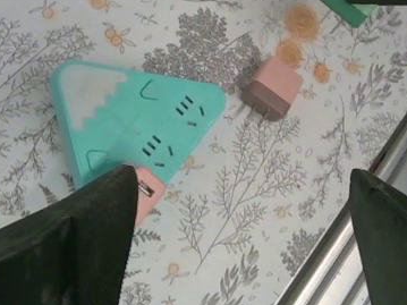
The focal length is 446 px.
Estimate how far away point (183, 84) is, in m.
0.355
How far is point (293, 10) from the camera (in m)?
0.452
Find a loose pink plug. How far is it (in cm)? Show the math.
Location: (273, 87)
Endpoints: (257, 110), (288, 67)
Size in pixels = sqrt((288 - 257)^2 + (110 - 67)^2) = 53 px
Physical size ≈ 4.9 cm
Depth = focal length * physical size / size in pixels = 446 * 4.9 / 53 = 41.2 cm
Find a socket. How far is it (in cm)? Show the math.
Location: (142, 113)
Endpoints: (59, 124), (217, 116)
Size in pixels = sqrt((217 - 59)^2 + (124 - 116)^2) = 158 px
Physical size ≈ 12.2 cm
Depth = focal length * physical size / size in pixels = 446 * 12.2 / 158 = 34.4 cm
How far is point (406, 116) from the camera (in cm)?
47.8
